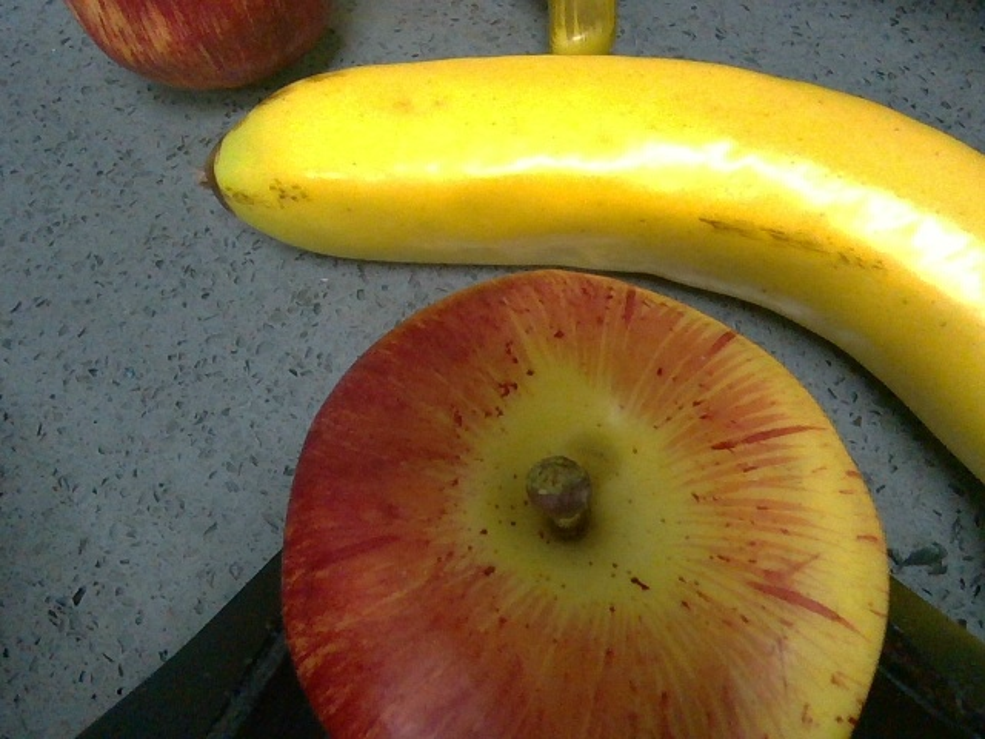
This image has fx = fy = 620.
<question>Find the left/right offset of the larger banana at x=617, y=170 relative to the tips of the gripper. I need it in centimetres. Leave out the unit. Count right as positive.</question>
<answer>+1.4</answer>
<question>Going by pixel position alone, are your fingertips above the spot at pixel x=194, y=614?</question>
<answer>yes</answer>
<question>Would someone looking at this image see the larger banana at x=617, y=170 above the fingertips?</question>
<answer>yes</answer>
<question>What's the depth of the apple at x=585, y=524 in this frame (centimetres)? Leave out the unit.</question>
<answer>6.7</answer>
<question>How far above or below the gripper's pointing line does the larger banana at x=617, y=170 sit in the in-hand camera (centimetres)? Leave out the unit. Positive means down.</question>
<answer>-4.7</answer>
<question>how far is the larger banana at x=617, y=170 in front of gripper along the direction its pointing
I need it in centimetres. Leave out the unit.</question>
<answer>3.7</answer>
